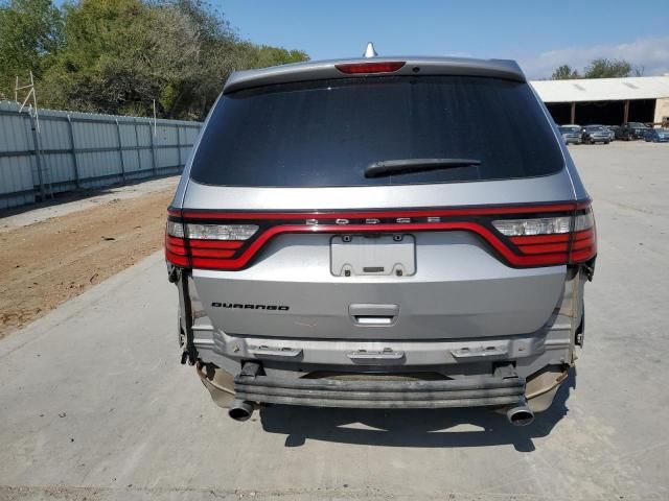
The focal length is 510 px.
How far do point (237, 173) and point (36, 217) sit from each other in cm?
1153

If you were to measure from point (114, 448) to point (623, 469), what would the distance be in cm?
272

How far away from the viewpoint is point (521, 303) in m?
2.19

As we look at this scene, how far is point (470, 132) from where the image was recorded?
2.29m

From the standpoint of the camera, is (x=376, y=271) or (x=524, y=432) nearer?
(x=376, y=271)

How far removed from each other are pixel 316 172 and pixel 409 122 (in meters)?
0.49

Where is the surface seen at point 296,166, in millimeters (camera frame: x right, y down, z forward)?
(-170, -374, 2275)

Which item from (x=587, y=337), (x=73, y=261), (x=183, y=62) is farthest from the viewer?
(x=183, y=62)

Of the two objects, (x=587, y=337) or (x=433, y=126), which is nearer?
(x=433, y=126)

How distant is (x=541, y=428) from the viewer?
2.97 meters

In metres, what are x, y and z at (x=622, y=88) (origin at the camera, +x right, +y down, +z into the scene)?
(30.79, -17.38, 54.75)

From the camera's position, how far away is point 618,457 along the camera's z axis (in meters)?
2.68

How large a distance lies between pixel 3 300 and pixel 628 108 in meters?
63.2

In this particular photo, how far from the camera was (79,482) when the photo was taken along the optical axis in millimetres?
2621

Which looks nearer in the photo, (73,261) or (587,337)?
(587,337)

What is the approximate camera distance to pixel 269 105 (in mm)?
2486

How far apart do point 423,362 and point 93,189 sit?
17.2 meters

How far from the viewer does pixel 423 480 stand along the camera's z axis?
2.56 m

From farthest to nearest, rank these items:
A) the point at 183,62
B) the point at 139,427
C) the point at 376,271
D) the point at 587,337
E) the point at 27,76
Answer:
1. the point at 27,76
2. the point at 183,62
3. the point at 587,337
4. the point at 139,427
5. the point at 376,271

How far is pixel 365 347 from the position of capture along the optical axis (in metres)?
2.29

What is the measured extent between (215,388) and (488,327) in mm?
1384

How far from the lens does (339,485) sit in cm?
253

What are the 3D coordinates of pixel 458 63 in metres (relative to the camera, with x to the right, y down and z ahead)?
(0.58, -0.88, 2.40)
